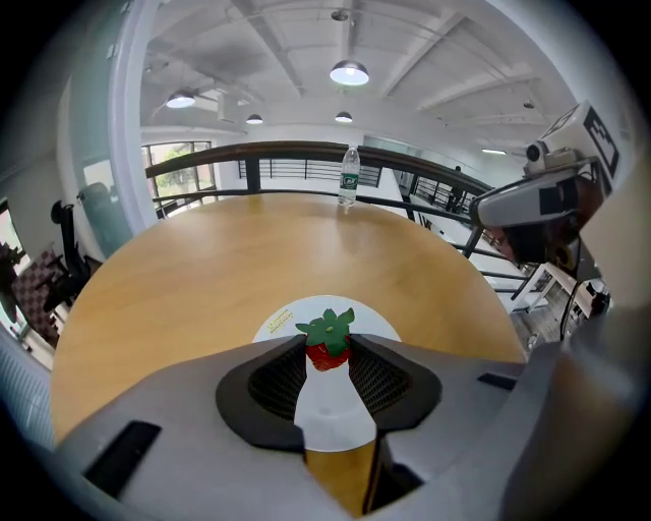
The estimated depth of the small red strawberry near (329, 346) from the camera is 0.095 m.
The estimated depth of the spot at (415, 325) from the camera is 0.170 m.
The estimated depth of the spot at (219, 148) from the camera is 0.565 m.
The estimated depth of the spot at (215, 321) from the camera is 0.152 m.
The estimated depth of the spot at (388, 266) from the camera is 0.269 m.
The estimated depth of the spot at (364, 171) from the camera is 5.419 m.
